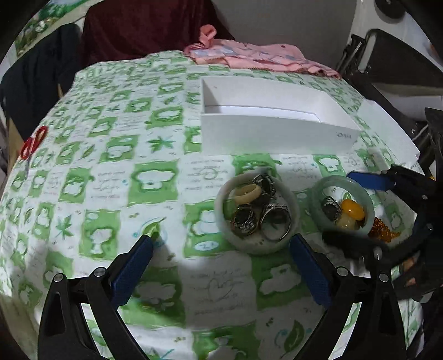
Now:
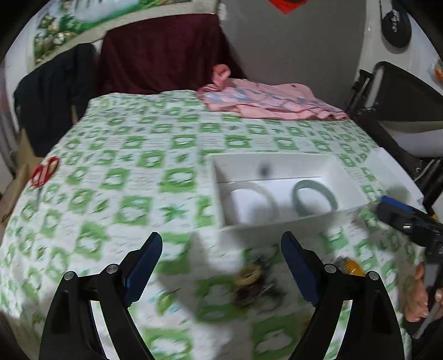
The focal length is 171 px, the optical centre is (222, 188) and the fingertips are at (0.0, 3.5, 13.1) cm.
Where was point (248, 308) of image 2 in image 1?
[247, 237]
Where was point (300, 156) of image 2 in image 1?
[290, 87]
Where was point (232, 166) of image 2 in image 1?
[223, 89]
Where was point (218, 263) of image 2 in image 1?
[209, 184]
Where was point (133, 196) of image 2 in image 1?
[120, 136]
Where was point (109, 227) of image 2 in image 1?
[94, 168]
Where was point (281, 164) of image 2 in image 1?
[273, 93]
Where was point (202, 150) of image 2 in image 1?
[189, 92]
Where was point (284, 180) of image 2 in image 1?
[277, 110]
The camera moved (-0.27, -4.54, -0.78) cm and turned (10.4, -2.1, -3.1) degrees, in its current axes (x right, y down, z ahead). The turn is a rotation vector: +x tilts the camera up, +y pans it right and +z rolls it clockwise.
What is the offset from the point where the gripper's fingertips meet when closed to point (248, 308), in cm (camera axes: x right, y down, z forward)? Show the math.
In image 1: (247, 237)
Lens distortion: too large to triangulate
Depth ≈ 11.8 cm
Right of the camera ≈ 2.2 cm
Down from the camera ≈ 10.3 cm
From the fingertips = (right, down, depth) - fingertips = (2.2, 10.3, 11.8) - (0.0, 3.5, 13.1) = (2.2, 6.8, -1.3) cm
Would closing now pinch that exact spot? no
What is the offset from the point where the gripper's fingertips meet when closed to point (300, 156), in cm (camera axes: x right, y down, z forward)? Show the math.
In image 1: (290, 87)
Lens distortion: too large to triangulate
Depth ≈ 20.5 cm
Right of the camera ≈ 10.2 cm
Down from the camera ≈ -4.2 cm
From the fingertips = (right, down, depth) - fingertips = (10.2, -4.2, 20.5) - (0.0, 3.5, 13.1) = (10.2, -7.7, 7.4) cm
Would closing now pinch that exact spot? no
